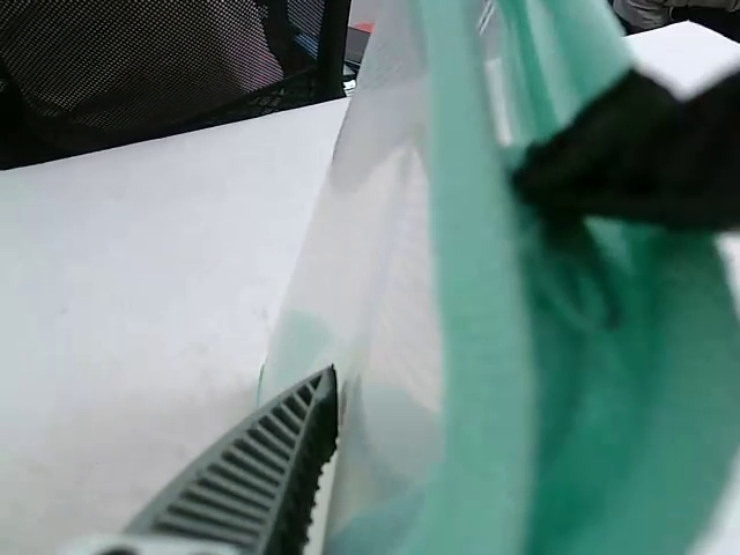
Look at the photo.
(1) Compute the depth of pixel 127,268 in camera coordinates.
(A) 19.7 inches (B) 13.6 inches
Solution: (B)
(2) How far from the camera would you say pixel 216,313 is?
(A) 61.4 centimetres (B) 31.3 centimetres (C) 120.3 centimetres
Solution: (B)
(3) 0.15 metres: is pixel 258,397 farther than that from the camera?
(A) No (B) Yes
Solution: (B)
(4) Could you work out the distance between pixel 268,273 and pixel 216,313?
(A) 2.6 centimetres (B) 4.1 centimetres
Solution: (B)
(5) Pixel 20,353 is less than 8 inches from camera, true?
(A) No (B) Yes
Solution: (A)
